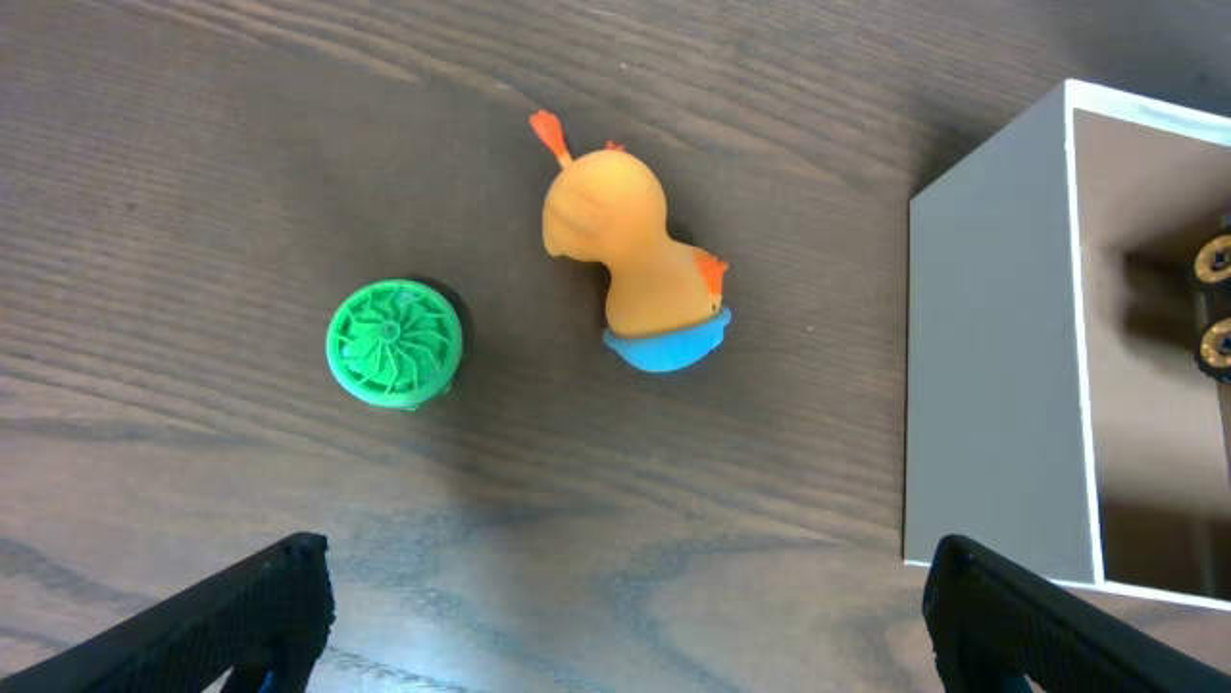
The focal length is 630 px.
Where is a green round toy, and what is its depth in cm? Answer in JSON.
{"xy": [395, 326], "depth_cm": 24.4}
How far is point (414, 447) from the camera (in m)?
0.262
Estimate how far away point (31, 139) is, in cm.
26.6
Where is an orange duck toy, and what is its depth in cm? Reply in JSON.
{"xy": [604, 208], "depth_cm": 25.1}
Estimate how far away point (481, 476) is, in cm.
26.4
